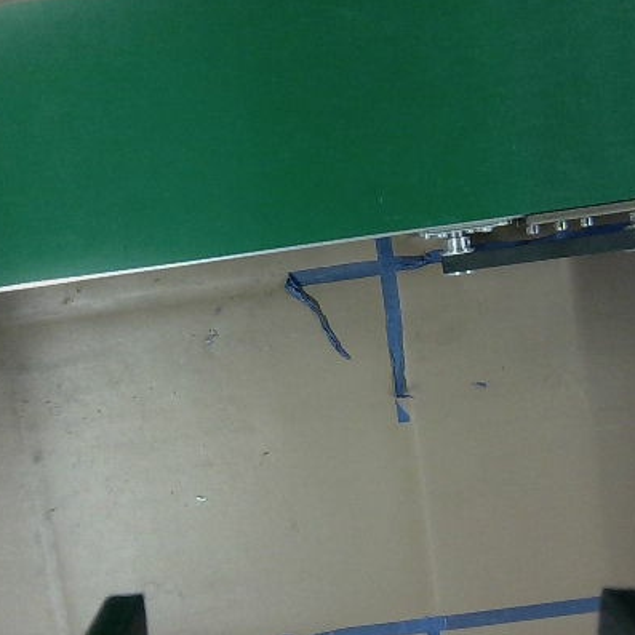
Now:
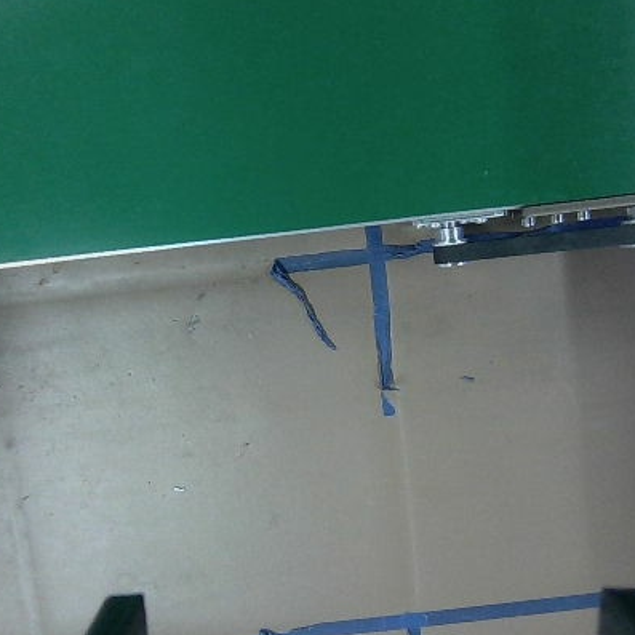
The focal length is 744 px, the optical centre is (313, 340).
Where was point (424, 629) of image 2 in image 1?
[444, 633]
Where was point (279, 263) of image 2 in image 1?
[292, 276]
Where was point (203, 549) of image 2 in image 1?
[226, 557]
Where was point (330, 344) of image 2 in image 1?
[344, 354]
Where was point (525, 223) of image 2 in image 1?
[530, 230]
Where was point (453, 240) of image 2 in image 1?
[461, 250]
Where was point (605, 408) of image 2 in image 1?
[617, 411]
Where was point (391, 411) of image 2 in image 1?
[405, 418]
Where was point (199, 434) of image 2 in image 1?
[219, 444]
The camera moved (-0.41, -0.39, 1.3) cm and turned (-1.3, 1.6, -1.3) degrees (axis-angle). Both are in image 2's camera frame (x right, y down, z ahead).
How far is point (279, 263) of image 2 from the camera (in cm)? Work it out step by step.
Same point in image 1: (292, 276)
Lens distortion: small
Corrected for the turn = (292, 276) rotated by (1.3, -1.6, 1.3) degrees = (273, 258)
Parallax in x = 273 − 279 = -6 px, too small to triangulate
Estimated depth ≈ 46.0 cm
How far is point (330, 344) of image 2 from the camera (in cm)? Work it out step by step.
Same point in image 1: (344, 354)
Lens distortion: small
Corrected for the turn = (344, 354) rotated by (1.3, -1.6, 1.3) degrees = (323, 338)
Parallax in x = 323 − 330 = -7 px, too small to triangulate
Estimated depth ≈ 46.6 cm
